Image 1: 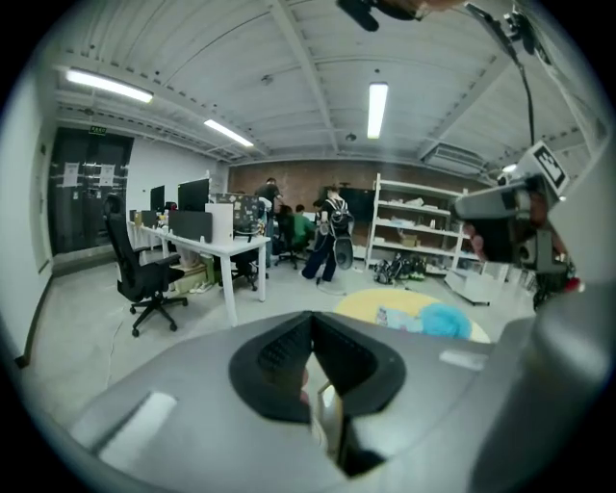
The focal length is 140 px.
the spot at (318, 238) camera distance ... 2.1 meters.
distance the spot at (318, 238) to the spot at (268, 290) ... 1.0 meters.
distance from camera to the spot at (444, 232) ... 2.3 meters.
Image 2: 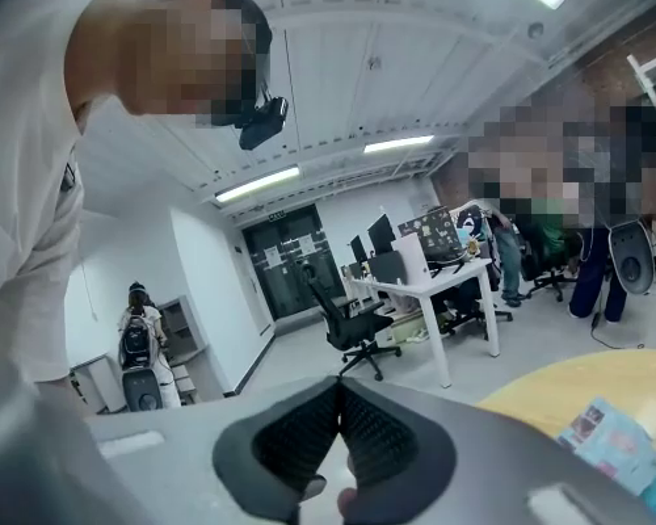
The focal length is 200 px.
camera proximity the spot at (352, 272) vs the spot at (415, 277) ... The spot at (415, 277).
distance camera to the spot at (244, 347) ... 2.7 meters.
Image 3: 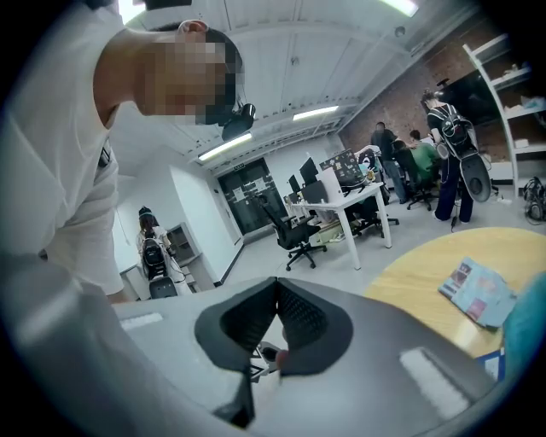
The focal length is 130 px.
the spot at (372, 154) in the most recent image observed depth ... 1.4 meters.
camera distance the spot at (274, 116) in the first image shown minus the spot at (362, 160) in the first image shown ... -1.0 meters.
